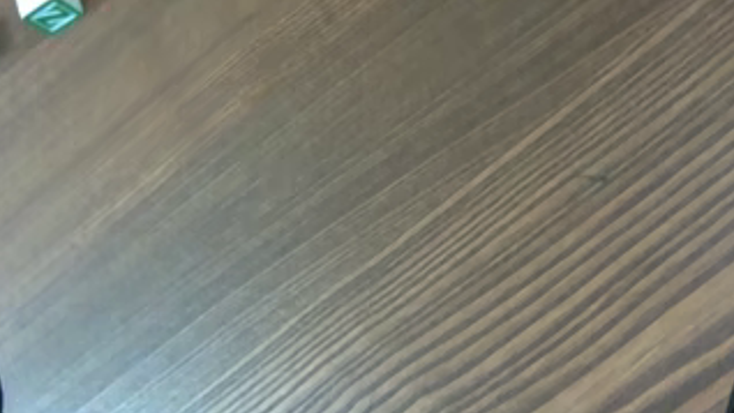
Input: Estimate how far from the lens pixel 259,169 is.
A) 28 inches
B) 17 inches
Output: B
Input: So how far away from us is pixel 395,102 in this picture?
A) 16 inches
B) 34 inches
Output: A
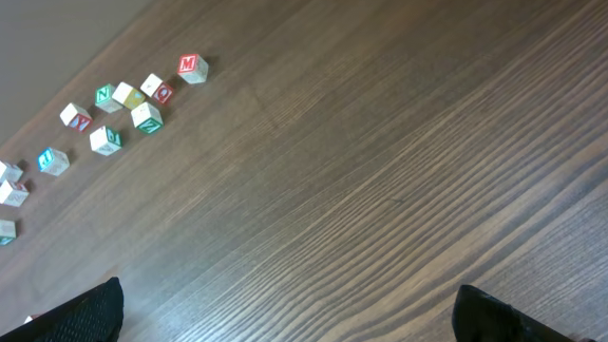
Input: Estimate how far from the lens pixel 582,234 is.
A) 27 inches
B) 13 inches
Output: B
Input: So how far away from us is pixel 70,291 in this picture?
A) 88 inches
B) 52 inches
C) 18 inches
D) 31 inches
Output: C
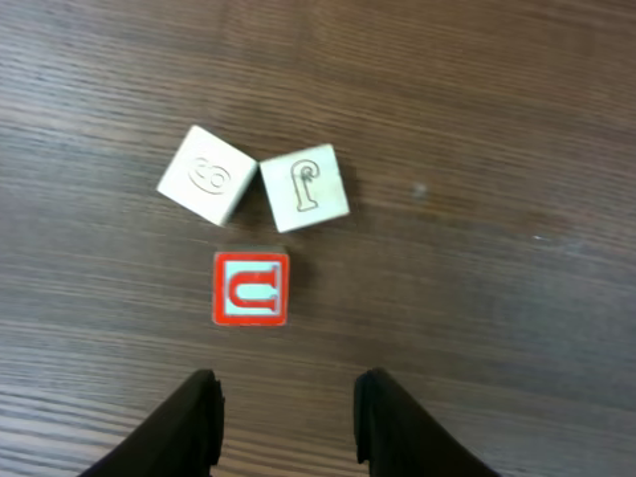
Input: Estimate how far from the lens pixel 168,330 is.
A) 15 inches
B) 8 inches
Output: B
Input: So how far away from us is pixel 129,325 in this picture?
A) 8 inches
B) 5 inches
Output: A
